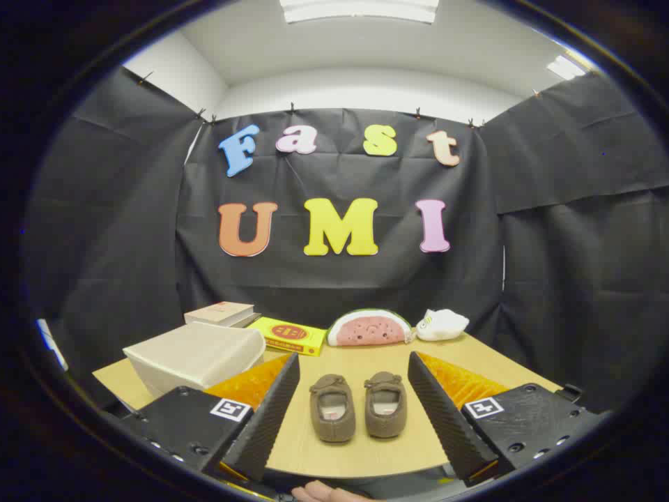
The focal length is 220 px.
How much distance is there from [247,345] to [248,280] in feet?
2.346

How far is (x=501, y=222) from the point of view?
0.982 m

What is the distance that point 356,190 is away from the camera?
1.072m

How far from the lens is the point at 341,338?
2.292 ft

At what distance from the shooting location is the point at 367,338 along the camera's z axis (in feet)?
2.286

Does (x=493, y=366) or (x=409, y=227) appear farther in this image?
(x=409, y=227)

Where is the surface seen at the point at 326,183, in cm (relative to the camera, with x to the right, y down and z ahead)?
(-4.6, -38.5, 108.1)

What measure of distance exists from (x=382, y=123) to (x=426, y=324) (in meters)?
1.215

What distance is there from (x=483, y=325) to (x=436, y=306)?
1.066 ft

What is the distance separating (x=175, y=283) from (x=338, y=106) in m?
1.498

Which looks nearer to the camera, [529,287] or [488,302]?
[529,287]

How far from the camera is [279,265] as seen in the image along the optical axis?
105.8 cm

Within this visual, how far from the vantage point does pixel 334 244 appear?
106.6cm

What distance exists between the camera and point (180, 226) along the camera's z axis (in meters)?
1.023

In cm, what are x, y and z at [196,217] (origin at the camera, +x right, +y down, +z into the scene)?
(-76.5, -20.9, 105.6)

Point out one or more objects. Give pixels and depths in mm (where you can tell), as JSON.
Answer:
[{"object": "storage box", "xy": [196, 359]}, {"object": "white plush", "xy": [441, 325], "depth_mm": 677}, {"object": "watermelon-slice plush", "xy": [368, 329], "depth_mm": 703}, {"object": "tan book", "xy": [221, 314], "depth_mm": 696}, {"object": "wooden table", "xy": [353, 457]}, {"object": "yellow flat box", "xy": [290, 336], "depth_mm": 675}]

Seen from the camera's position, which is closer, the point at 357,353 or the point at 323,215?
the point at 357,353

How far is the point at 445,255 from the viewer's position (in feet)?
3.381
